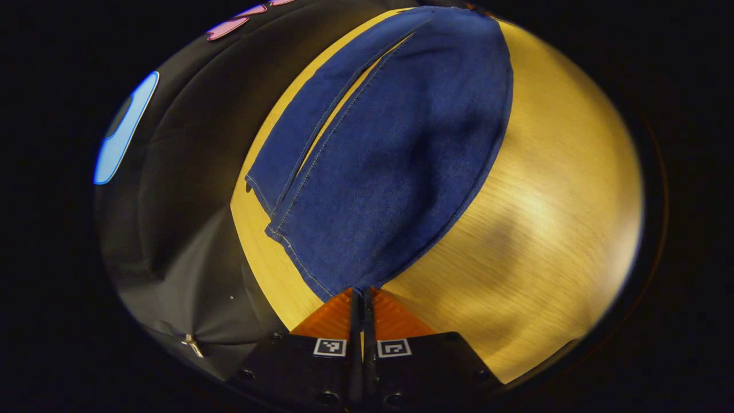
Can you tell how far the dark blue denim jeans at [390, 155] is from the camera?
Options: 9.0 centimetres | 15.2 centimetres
15.2 centimetres
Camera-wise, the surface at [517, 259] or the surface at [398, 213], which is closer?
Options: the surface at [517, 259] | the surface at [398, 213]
the surface at [517, 259]
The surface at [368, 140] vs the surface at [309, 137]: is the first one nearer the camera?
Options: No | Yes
Yes
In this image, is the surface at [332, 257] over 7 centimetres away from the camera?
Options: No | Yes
Yes
